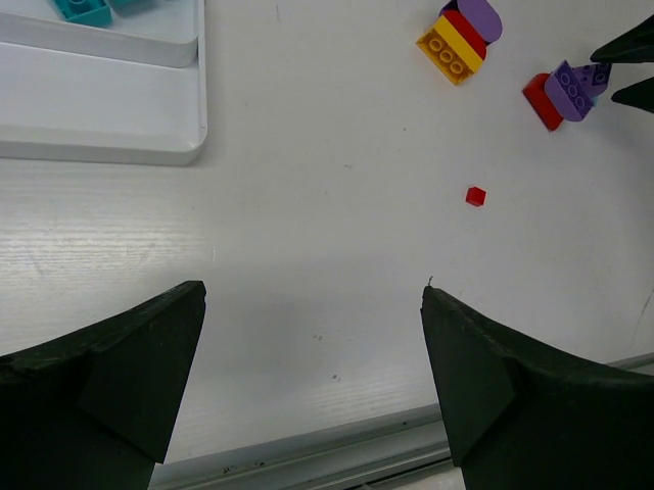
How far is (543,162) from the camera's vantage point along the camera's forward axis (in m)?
0.476

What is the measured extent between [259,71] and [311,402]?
0.295 metres

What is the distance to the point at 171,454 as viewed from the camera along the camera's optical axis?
0.309 m

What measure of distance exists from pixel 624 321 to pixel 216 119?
0.552 meters

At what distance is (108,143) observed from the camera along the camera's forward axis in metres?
0.274

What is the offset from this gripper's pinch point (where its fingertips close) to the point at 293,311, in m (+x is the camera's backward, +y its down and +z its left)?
(-0.202, 0.038, 0.023)

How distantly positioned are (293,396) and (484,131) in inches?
13.55

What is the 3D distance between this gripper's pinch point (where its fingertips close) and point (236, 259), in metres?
0.199

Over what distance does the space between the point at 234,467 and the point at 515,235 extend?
0.372 meters

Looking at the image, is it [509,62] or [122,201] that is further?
[509,62]

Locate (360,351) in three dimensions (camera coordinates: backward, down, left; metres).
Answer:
(-0.374, 0.096, -0.031)

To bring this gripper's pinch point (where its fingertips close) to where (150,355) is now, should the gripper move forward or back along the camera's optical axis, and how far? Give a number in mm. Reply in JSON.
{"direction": "back", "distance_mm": 44}

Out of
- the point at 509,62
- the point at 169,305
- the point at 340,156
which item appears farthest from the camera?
the point at 509,62

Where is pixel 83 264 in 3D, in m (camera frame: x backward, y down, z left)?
(-0.293, 0.012, 0.179)

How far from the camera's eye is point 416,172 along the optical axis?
1.335 feet

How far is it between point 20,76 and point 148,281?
0.170 meters

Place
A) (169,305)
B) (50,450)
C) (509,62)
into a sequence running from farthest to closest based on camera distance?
(509,62), (169,305), (50,450)

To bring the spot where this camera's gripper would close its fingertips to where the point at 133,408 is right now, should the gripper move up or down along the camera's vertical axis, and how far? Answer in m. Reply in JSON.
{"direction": "down", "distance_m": 0.022}

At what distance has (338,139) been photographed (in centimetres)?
37.6

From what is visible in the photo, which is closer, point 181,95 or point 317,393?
point 181,95

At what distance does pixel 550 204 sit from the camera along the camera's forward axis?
1.564ft

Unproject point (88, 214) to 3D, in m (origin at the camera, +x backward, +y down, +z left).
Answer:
(-0.295, -0.025, 0.177)

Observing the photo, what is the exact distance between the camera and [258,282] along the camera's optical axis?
341 millimetres

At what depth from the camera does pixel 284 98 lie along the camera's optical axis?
358 mm

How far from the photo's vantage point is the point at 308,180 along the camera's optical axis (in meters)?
0.363

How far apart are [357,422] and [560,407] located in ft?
1.108
